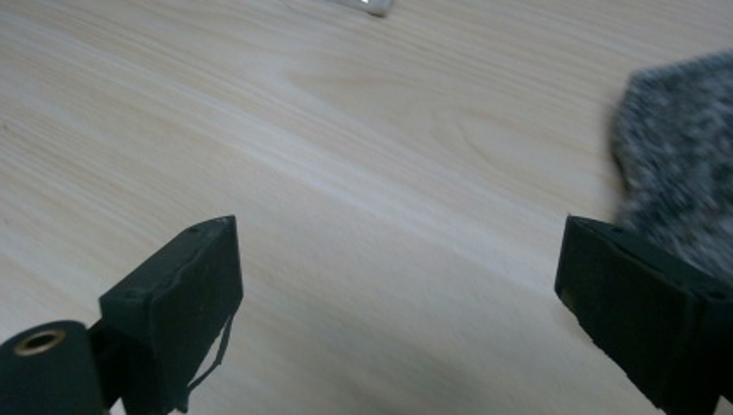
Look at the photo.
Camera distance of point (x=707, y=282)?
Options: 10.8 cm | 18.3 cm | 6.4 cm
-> 6.4 cm
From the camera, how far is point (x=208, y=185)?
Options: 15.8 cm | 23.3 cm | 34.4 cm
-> 15.8 cm
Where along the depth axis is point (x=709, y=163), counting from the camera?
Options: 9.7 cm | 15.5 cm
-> 15.5 cm
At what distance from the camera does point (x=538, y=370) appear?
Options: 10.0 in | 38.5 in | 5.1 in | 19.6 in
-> 5.1 in
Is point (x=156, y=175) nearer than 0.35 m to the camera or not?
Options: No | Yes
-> Yes
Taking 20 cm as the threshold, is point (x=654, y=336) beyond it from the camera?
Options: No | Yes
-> No
